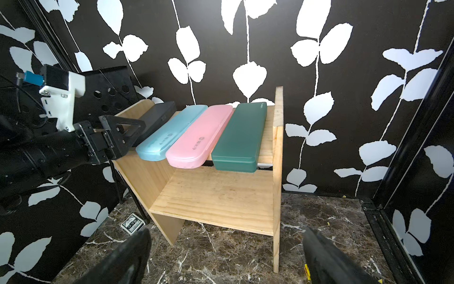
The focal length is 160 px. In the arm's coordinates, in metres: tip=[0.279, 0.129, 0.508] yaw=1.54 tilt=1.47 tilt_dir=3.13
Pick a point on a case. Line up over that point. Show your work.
Case: at (235, 152)
Going straight down, the gripper lands: below the image
Offset right in the image ≈ 0.008 m
Offset up in the image ≈ 0.143 m
Image right, in the arm's axes = (cos(yaw), sin(yaw)) = (cos(1.54), sin(1.54)) = (0.031, 1.000)
Image up, in the arm's axes = (-sin(yaw), cos(yaw)) = (-1.000, 0.031)
Move = offset right × image right + offset up × image up = 0.008 × (0.031, 1.000) + 0.143 × (-1.000, 0.031) = (-0.143, 0.012) m
Target = tip + move = (0.279, 0.129) + (-0.143, 0.012) = (0.136, 0.141) m
Length of the move = √((-0.143)² + 0.012²) = 0.144 m
Already lined up (within 0.02 m)? 0.144 ≥ 0.02, so no
